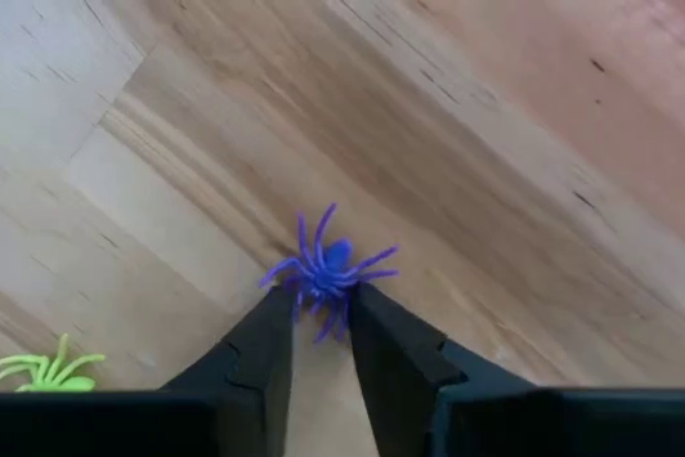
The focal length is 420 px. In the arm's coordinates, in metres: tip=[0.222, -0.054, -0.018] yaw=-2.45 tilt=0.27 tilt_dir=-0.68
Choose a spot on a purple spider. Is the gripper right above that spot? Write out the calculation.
Purple spider: pixel (327, 263)
Where the gripper would land: (327, 303)
Offset right in the picture ~ 0.000 m
Offset up in the picture ~ 0.010 m
Picture right, in the arm's axes = (cos(yaw), sin(yaw)) = (cos(-2.45), sin(-2.45)) = (-0.770, -0.638)
Picture up, in the arm's axes = (-sin(yaw), cos(yaw)) = (0.638, -0.770)
Move = offset right * picture right + offset up * picture up = 0.000 * (-0.770, -0.638) + 0.010 * (0.638, -0.770) = (0.006, -0.008) m
New position = tip + move = (0.222, -0.054) + (0.006, -0.008) = (0.228, -0.062) m
Distance to move = sqrt(0.006**2 + (-0.008)**2) = 0.010 m
Lined up (within 0.02 m)? 0.010 < 0.02, so yes
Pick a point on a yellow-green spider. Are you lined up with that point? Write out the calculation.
Yellow-green spider: pixel (48, 371)
Where the gripper would land: (327, 303)
Offset right in the picture ~ -0.075 m
Offset up in the picture ~ -0.020 m
Picture right, in the arm's axes = (cos(yaw), sin(yaw)) = (cos(-2.45), sin(-2.45)) = (-0.770, -0.638)
Picture up, in the arm's axes = (-sin(yaw), cos(yaw)) = (0.638, -0.770)
Move = offset right * picture right + offset up * picture up = -0.075 * (-0.770, -0.638) + (-0.020) * (0.638, -0.770) = (0.045, 0.063) m
New position = tip + move = (0.222, -0.054) + (0.045, 0.063) = (0.267, 0.009) m
Distance to move = sqrt(0.045**2 + 0.063**2) = 0.077 m
Lined up (within 0.02 m)? 0.077 >= 0.02, so no
